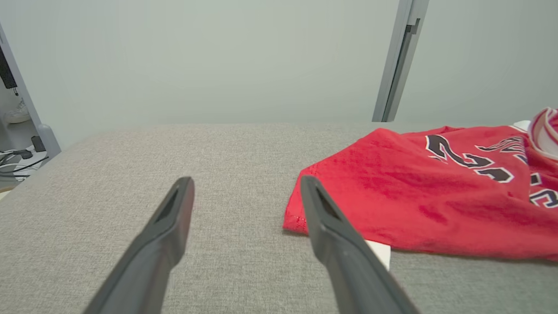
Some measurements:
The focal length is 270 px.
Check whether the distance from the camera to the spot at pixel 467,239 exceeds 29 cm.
nope
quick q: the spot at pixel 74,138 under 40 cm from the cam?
nope
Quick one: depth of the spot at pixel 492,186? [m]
around 0.236 m
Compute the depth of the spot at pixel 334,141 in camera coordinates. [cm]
around 38.4 cm
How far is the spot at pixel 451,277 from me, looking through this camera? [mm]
around 201 mm
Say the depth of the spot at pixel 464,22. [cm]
around 66.1 cm
